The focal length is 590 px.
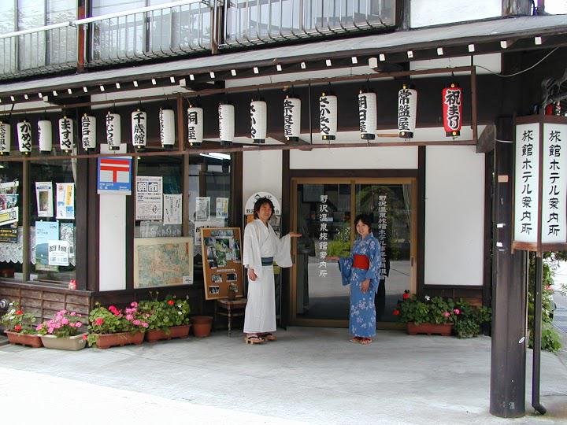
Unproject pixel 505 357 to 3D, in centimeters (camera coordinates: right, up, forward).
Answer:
(230, -150, 608)

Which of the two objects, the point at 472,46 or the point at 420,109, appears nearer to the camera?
the point at 472,46

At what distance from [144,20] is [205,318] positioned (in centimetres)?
499

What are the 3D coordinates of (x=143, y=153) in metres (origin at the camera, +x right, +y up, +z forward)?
(-1.95, 0.83, 8.21)

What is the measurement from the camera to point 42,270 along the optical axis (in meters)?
9.97

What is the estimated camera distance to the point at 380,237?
1038 cm

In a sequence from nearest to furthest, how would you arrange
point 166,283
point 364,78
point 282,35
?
point 364,78 < point 282,35 < point 166,283

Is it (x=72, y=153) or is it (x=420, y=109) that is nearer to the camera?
(x=420, y=109)

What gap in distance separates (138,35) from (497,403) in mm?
7485

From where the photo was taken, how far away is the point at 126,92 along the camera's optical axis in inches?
355

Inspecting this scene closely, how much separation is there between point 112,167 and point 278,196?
2904 millimetres

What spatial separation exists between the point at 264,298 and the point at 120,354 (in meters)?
2.36

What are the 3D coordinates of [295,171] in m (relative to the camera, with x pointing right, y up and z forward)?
(0.22, 0.72, 10.45)

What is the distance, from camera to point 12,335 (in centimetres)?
953

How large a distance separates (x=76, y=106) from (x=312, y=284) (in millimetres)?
4962

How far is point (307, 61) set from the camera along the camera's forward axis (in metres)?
6.13

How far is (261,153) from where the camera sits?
416 inches

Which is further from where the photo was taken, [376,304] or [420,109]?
[376,304]

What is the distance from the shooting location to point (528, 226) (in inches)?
228

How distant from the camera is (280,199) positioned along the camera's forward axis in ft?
34.3

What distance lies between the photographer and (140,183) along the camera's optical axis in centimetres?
966

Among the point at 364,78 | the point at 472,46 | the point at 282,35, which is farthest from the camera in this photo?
the point at 282,35

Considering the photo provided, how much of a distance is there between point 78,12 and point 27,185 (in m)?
3.06
